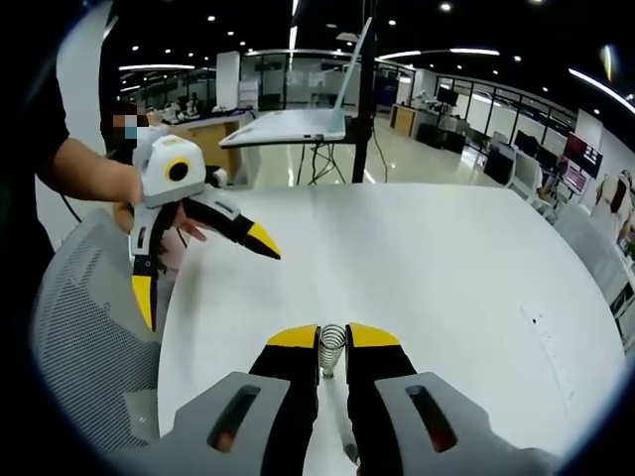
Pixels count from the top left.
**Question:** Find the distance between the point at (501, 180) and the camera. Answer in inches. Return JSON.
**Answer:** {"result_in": 119.4}

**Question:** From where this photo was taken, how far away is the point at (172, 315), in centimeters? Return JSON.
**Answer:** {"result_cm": 22.3}

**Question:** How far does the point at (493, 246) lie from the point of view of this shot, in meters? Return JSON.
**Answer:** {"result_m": 0.377}

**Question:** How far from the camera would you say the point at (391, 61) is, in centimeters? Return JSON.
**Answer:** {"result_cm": 419.0}

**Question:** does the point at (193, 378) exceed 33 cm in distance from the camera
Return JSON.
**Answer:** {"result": false}

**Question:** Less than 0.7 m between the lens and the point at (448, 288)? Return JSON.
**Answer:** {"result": true}

